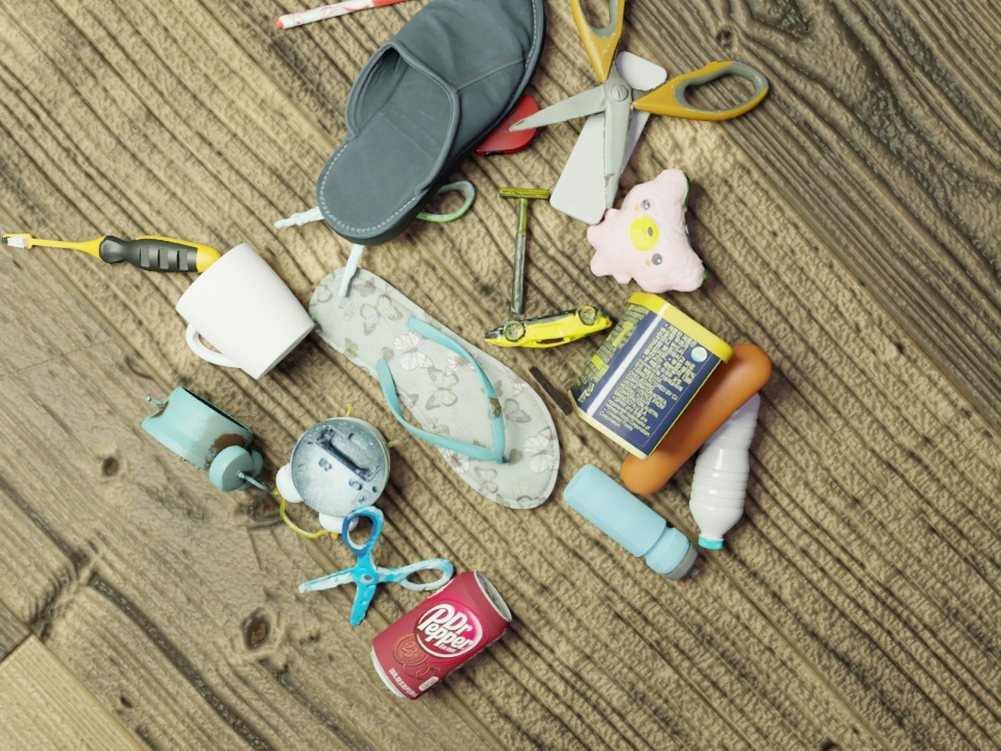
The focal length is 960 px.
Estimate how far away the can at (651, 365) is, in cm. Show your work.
Edge pixels: (687, 315), (602, 434)
True size parallel to the image plane: about 11.6 cm
Size in the image = sqrt((687 - 602)^2 + (434 - 315)^2) = 146 px
Distance = focal length * true size / size in the image = 960 * 11.6 / 146 = 76.3 cm
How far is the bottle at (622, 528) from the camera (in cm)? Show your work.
Edge pixels: (572, 478), (690, 570)
True size parallel to the image plane: about 12.7 cm
Size in the image = sqrt((690 - 572)^2 + (570 - 478)^2) = 150 px
Distance = focal length * true size / size in the image = 960 * 12.7 / 150 = 81.3 cm
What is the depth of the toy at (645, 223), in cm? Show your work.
Edge pixels: (663, 170), (662, 292)
True size parallel to the image plane: about 10.1 cm
Size in the image = sqrt((663 - 662)^2 + (292 - 170)^2) = 122 px
Distance = focal length * true size / size in the image = 960 * 10.1 / 122 = 79.5 cm
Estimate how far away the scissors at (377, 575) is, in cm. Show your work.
Edge pixels: (344, 517), (444, 585)
True size parallel to the image plane: about 10.3 cm
Size in the image = sqrt((444 - 344)^2 + (585 - 517)^2) = 121 px
Distance = focal length * true size / size in the image = 960 * 10.3 / 121 = 81.7 cm
